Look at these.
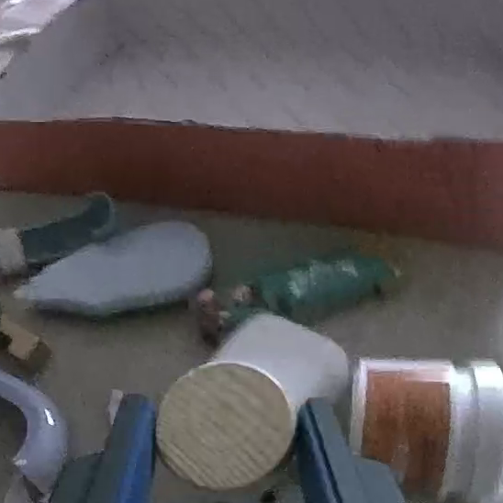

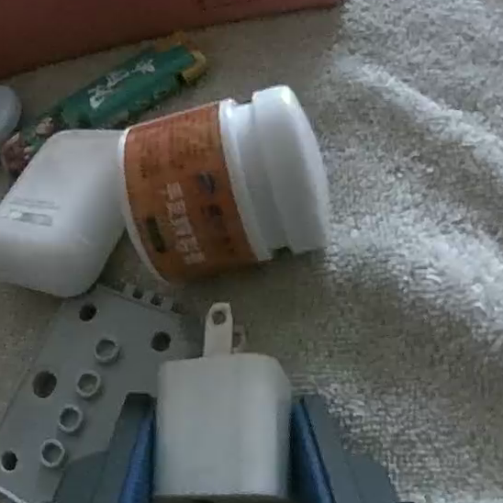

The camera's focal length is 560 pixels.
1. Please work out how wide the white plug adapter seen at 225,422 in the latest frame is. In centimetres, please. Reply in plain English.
About 2.6cm.
